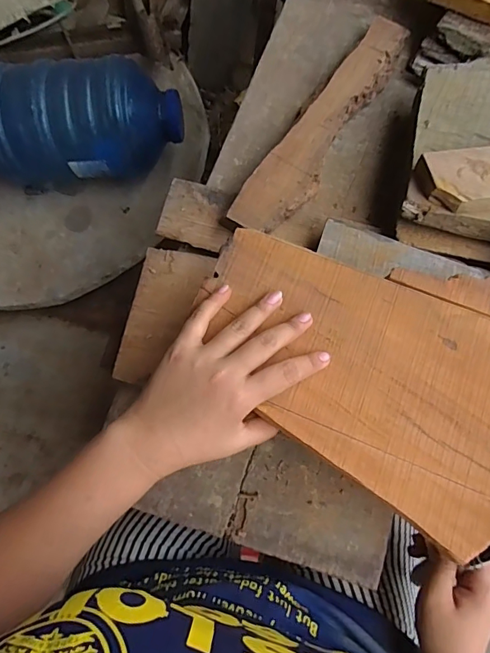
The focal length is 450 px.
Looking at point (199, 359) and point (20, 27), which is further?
point (20, 27)

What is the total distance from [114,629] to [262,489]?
0.219 meters

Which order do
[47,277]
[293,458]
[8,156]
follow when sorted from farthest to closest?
[47,277]
[8,156]
[293,458]

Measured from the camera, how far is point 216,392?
31.7 centimetres

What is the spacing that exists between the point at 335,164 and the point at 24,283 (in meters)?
0.900

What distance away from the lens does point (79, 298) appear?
46.10 inches

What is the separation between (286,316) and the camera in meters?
0.369

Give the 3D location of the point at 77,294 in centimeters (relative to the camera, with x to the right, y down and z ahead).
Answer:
(-42.5, -8.2, 113.3)

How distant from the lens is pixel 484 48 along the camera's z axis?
1.718 ft

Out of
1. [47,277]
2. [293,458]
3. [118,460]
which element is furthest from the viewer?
[47,277]

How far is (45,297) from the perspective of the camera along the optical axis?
112.3 centimetres

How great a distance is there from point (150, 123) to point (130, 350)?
0.767m

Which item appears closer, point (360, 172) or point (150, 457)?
point (150, 457)

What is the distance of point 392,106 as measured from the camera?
561 millimetres

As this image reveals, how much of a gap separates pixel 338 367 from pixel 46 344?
1.023m

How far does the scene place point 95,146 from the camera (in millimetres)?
1048

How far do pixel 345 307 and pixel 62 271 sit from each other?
3.087 ft

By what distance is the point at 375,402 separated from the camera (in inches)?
13.68

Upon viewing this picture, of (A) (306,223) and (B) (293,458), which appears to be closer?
(B) (293,458)

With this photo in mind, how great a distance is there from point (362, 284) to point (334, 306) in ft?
0.104

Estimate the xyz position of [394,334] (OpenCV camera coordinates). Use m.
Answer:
(0.122, 0.007, 0.364)

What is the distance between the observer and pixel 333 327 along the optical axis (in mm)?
365

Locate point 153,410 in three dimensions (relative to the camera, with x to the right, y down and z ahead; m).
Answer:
(-0.067, 0.061, 0.327)
